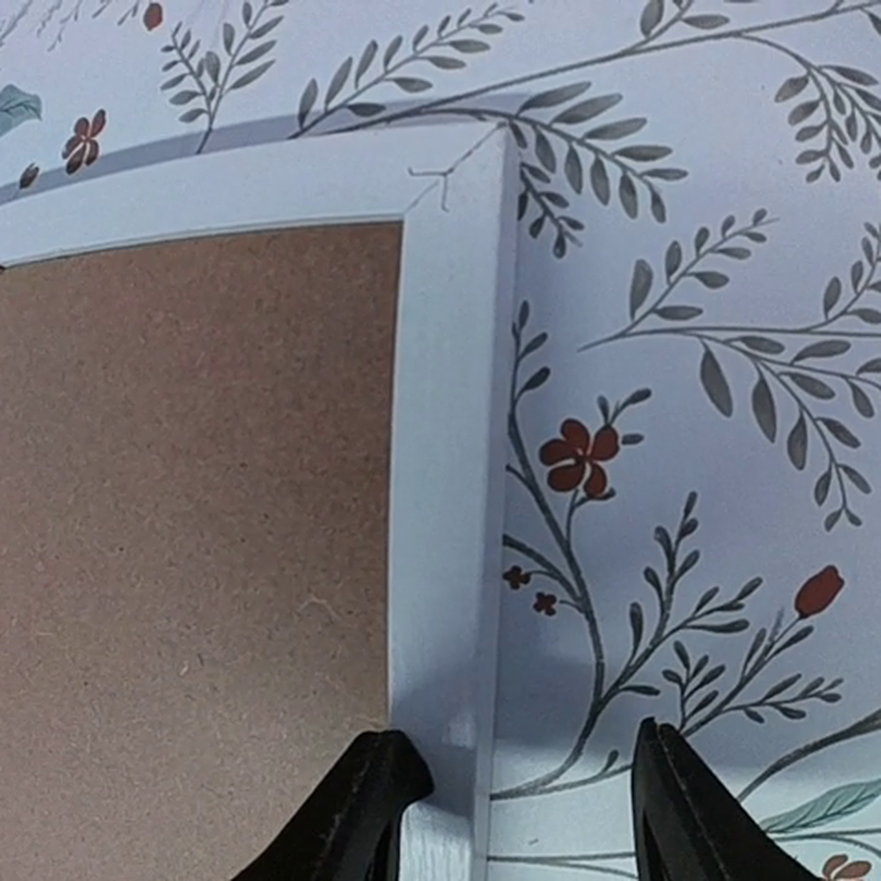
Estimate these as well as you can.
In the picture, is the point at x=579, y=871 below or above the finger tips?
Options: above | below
below
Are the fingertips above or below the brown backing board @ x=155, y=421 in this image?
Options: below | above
below
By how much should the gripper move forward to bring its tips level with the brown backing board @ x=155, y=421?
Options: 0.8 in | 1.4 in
1.4 in
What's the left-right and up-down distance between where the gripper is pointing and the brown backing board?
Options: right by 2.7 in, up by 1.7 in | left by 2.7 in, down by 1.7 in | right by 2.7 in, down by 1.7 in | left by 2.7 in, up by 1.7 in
left by 2.7 in, up by 1.7 in
